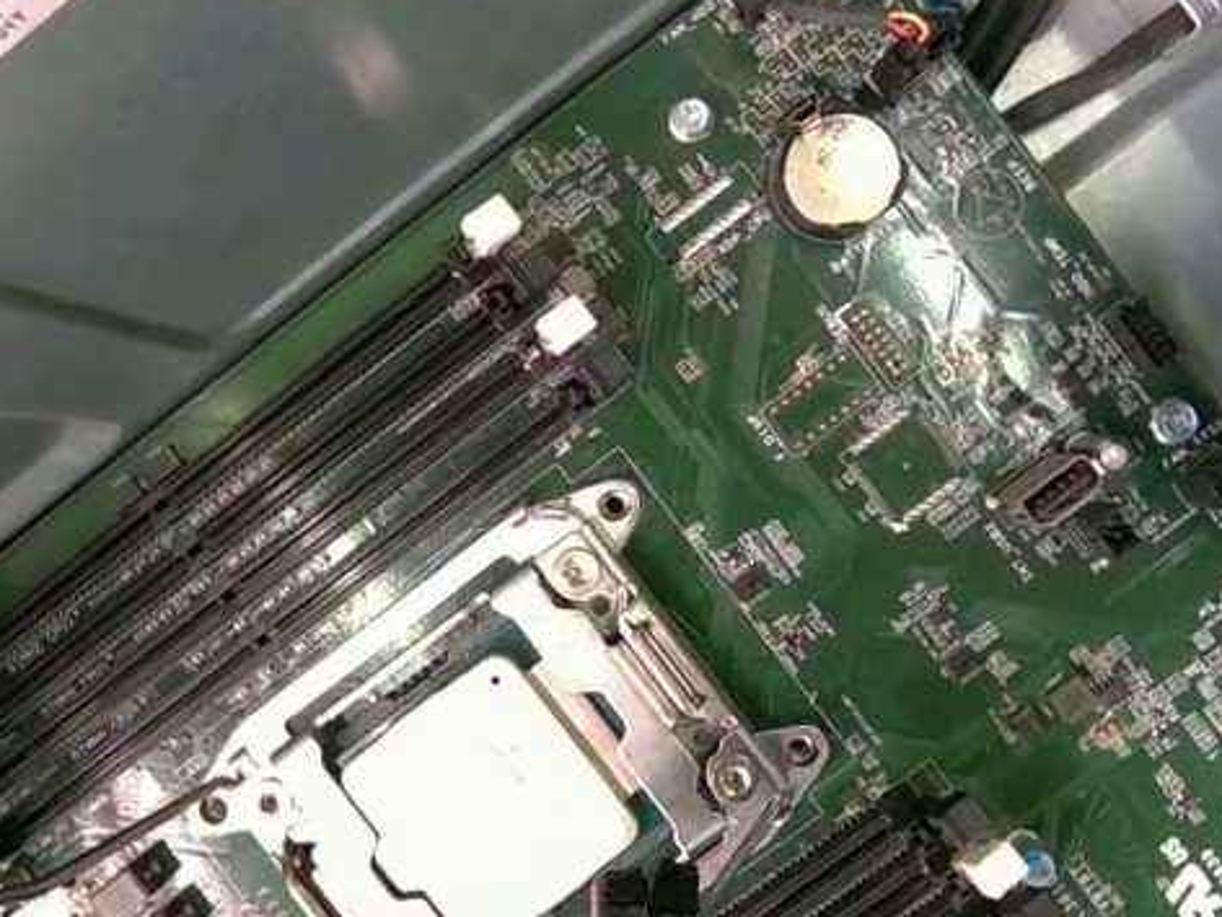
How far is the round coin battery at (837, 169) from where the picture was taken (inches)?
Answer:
6.9 inches from the camera.
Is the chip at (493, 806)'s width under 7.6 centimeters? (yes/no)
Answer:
yes
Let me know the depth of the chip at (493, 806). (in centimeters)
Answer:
Its depth is about 17.9 centimeters.
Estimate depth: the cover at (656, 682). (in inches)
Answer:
The depth is 7.1 inches.
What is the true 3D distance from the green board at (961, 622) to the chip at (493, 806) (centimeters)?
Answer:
approx 8.9 centimeters
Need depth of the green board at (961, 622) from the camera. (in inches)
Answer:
The camera is 7.2 inches from the green board at (961, 622).
